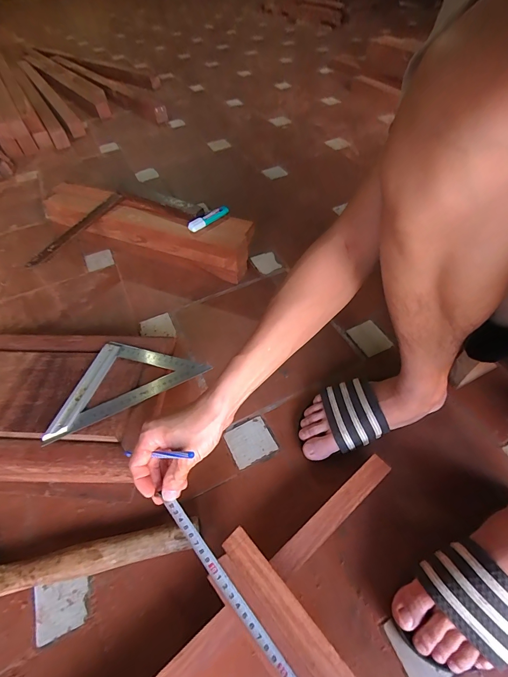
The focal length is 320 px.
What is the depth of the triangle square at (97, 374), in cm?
52.6
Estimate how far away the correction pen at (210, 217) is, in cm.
72.1
